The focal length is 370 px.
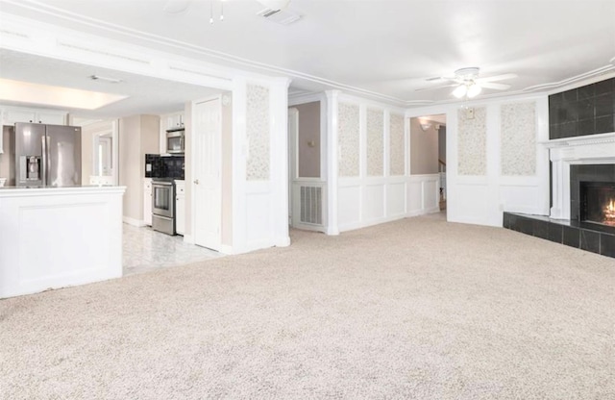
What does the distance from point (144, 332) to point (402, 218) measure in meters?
6.37

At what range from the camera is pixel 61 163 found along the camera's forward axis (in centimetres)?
650

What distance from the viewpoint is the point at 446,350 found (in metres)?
2.11

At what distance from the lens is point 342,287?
3287 mm

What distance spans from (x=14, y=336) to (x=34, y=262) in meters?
1.07

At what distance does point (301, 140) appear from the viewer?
6.74m

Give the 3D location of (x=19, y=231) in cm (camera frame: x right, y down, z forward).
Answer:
(-241, 26, 311)

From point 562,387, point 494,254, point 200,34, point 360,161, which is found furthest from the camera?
point 360,161

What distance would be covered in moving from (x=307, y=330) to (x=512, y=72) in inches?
188

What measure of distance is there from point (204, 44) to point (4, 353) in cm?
313

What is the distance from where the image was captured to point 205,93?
4902mm

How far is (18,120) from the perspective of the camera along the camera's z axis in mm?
6137

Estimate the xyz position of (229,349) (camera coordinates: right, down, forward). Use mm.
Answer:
(-451, 860, 2139)

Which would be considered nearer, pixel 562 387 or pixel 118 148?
pixel 562 387

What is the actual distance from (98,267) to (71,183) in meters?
3.91

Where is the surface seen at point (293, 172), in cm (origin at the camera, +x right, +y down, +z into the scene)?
(-26, -51, 690)

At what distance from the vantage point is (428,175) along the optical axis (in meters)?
8.82

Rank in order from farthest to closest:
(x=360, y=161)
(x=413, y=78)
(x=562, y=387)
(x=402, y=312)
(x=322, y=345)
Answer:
(x=360, y=161), (x=413, y=78), (x=402, y=312), (x=322, y=345), (x=562, y=387)

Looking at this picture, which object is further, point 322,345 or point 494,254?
point 494,254

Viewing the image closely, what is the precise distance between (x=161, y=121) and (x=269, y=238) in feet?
12.0

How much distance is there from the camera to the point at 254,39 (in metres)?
3.78

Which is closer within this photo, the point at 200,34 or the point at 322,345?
the point at 322,345

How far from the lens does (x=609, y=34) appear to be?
3797 mm
